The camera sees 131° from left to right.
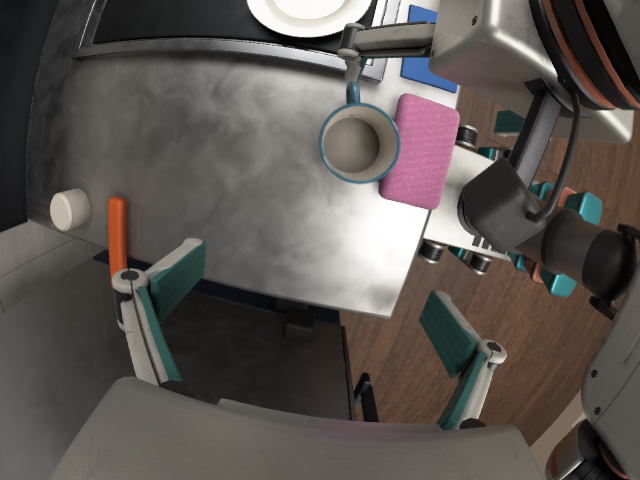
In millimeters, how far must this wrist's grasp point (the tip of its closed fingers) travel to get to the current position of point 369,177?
181

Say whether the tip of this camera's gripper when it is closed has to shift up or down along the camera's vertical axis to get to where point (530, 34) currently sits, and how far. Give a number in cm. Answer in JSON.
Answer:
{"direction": "up", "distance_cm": 9.7}

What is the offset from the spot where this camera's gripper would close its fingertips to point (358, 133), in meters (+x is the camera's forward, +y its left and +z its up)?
(0.191, -0.054, 0.173)

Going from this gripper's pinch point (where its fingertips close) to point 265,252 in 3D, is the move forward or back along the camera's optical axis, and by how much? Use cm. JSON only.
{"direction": "forward", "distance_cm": 25.1}

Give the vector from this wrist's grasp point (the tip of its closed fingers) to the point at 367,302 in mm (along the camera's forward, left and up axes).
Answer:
(277, -79, -75)

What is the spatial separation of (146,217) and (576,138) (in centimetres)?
50.6

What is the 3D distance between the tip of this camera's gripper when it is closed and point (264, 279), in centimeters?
28.1

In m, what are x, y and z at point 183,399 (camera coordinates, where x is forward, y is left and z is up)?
(0.043, 0.026, -0.030)

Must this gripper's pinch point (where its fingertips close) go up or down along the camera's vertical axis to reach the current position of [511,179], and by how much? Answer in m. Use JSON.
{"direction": "up", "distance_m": 0.048}

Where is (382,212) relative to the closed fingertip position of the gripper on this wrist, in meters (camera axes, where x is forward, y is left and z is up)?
(0.231, -0.092, 0.068)

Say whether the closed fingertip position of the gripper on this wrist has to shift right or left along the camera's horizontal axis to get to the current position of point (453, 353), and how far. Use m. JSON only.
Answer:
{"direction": "right", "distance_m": 0.071}

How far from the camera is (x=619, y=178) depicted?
1.240 meters

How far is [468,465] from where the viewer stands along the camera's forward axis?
38 millimetres

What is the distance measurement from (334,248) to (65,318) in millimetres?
715

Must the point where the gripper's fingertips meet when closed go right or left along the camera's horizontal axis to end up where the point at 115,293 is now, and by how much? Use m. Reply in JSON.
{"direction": "left", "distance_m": 0.086}

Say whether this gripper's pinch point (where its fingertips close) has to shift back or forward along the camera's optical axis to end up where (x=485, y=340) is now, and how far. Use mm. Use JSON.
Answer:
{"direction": "back", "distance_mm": 52}

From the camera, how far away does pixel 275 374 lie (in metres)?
0.594

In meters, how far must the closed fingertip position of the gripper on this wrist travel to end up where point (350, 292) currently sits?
0.281

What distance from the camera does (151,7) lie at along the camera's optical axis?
28.8 centimetres
